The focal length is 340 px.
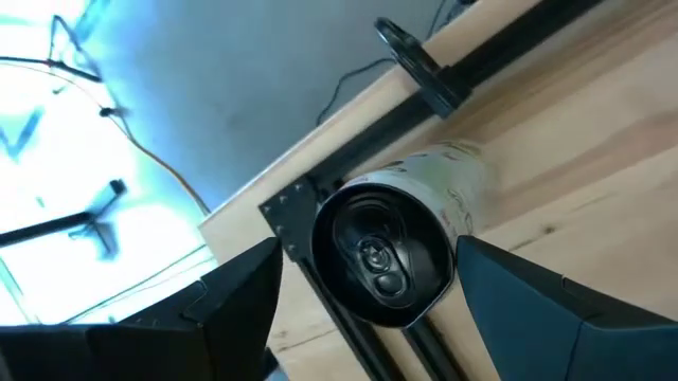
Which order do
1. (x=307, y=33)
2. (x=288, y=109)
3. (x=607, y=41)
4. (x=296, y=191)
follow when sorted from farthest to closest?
(x=288, y=109) > (x=307, y=33) > (x=296, y=191) > (x=607, y=41)

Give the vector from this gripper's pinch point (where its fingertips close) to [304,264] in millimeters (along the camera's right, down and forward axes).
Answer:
(-43, 45, 201)

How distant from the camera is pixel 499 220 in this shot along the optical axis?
0.825ft

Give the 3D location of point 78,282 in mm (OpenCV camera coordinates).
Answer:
(-1727, 584, 2234)

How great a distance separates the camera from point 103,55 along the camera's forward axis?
1675 mm

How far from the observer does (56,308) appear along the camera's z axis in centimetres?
243.6

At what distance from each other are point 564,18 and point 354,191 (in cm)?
18.2

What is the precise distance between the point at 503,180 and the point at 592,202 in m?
0.056

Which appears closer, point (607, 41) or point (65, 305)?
point (607, 41)

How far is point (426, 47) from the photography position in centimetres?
24.1

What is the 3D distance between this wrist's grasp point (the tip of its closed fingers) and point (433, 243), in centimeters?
2.1

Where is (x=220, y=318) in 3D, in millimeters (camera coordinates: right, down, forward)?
(-22, 23, 64)

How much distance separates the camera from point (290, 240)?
1.016ft

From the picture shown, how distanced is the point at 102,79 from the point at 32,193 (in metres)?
1.167

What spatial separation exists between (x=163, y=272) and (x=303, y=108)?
4.094 feet

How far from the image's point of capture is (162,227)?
1.753 meters

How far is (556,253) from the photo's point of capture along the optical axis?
240 millimetres

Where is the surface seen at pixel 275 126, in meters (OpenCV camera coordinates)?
(-0.253, -0.260, 1.331)

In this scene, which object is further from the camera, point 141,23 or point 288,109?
point 141,23

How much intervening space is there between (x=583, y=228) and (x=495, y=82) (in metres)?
0.115

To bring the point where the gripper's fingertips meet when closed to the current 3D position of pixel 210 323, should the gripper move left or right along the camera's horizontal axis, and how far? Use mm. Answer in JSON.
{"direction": "left", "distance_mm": 33}

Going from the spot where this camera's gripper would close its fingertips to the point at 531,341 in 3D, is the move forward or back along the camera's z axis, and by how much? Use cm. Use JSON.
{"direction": "back", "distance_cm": 3.8}

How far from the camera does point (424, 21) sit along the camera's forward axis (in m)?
1.028

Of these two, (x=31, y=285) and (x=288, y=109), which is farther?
(x=31, y=285)

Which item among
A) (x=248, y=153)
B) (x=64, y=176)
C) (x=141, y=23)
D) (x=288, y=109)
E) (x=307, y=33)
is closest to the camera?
(x=307, y=33)

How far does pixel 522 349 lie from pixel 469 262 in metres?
0.027

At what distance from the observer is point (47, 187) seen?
2177 mm
